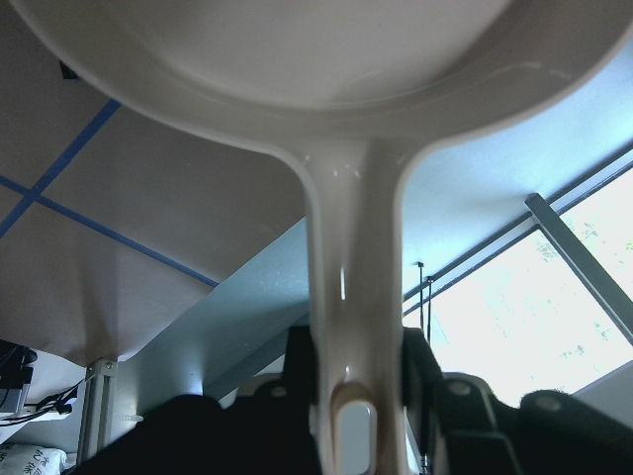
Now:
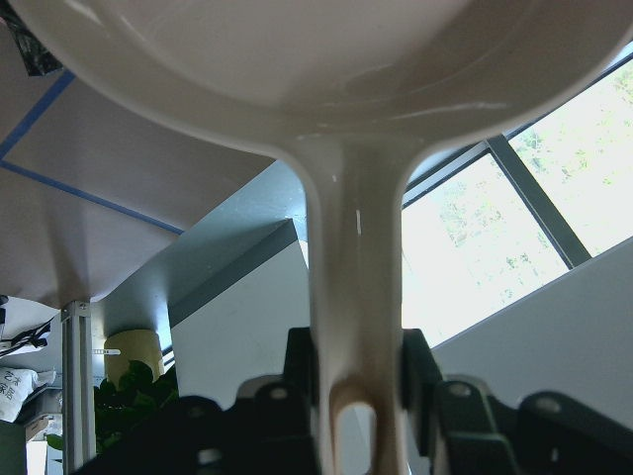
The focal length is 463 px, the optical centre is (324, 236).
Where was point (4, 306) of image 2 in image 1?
[32, 364]
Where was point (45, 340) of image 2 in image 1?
[70, 407]
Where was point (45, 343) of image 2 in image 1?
[69, 410]
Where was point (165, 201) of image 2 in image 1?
[201, 248]
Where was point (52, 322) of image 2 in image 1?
[80, 386]
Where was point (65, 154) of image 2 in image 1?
[103, 192]
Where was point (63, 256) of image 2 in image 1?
[94, 307]
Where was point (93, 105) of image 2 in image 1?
[134, 139]
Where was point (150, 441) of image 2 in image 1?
on the gripper
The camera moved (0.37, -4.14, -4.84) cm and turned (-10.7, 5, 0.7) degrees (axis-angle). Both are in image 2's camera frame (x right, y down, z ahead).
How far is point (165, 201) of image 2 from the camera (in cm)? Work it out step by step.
In image 1: (201, 248)
Lens distortion: small
Without the rotation = (201, 248) rotated by (10.7, -5, -0.7) degrees = (154, 162)
Disparity in y = 162 - 201 = -39 px
Pixels from centre = 162 - 236 = -74 px
Depth = (focal length * move down - pixels from centre * move ahead) / disparity = (463 * (-4.14) - (-74) * (-4.84)) / (-39) = (-1916.82 - 358.16) / (-39) = -2274.98 / (-39) = 58.3 cm
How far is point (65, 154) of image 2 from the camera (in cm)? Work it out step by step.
In image 1: (103, 192)
Lens distortion: small
Without the rotation = (103, 192) rotated by (10.7, -5, -0.7) degrees = (40, 101)
Disparity in y = 101 - 154 = -53 px
Pixels from centre = 101 - 236 = -135 px
Depth = (focal length * move down - pixels from centre * move ahead) / disparity = (463 * (-4.14) - (-135) * (-4.84)) / (-53) = (-1916.82 - 653.4) / (-53) = -2570.22 / (-53) = 48.5 cm
